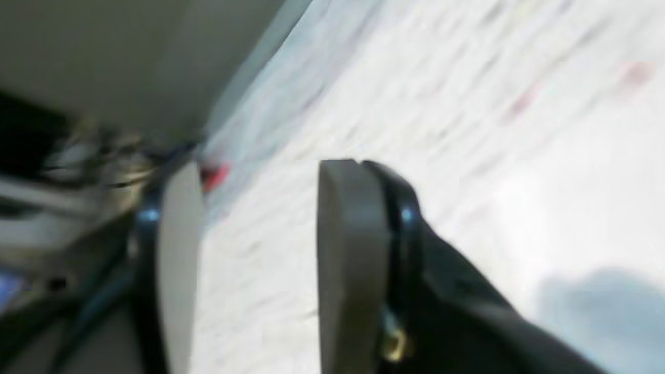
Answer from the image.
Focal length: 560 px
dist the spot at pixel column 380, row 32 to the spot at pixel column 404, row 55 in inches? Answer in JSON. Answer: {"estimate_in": 2.3}
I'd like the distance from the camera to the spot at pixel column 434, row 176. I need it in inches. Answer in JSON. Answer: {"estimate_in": 14.8}
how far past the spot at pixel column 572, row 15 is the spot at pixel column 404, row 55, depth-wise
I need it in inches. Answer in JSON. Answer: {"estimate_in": 5.0}
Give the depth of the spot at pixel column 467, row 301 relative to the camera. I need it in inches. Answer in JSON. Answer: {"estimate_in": 3.2}
